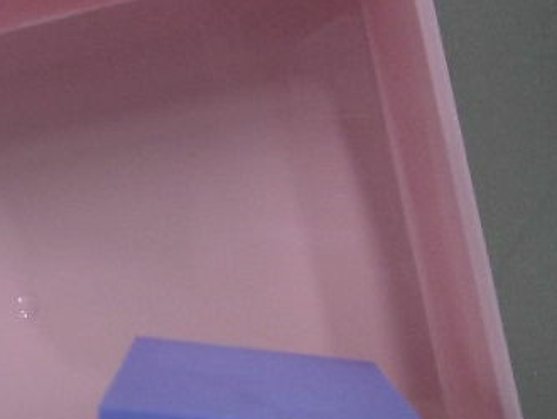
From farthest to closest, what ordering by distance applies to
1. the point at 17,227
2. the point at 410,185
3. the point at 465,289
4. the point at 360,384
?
the point at 17,227 → the point at 410,185 → the point at 465,289 → the point at 360,384

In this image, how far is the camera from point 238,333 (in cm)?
30.0

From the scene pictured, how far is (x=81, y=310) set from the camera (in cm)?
30.5

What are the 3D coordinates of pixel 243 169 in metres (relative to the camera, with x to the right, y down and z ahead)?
(-0.013, -0.015, 0.294)

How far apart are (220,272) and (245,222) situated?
2.2 centimetres

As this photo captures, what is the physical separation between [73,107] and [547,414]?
208 mm

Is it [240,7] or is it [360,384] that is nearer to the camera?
[360,384]

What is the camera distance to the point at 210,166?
29.5 cm

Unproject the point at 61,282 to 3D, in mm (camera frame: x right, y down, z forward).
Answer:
(-86, 29, 304)

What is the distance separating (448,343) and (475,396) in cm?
4.0

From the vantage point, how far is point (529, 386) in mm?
296

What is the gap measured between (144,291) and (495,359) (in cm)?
14.9

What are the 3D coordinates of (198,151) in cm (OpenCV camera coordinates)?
(-3.0, -2.2, 29.4)

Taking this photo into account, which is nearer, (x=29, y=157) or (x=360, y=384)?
(x=360, y=384)

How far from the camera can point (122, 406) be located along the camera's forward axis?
136 mm

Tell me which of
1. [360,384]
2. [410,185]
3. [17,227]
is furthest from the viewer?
[17,227]

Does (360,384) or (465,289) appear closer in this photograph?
(360,384)

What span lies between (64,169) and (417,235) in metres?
0.136

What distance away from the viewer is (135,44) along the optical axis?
293mm

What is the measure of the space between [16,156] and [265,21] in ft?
0.368

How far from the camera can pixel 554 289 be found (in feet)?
0.957

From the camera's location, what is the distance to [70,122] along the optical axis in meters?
0.298

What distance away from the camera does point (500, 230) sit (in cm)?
29.1
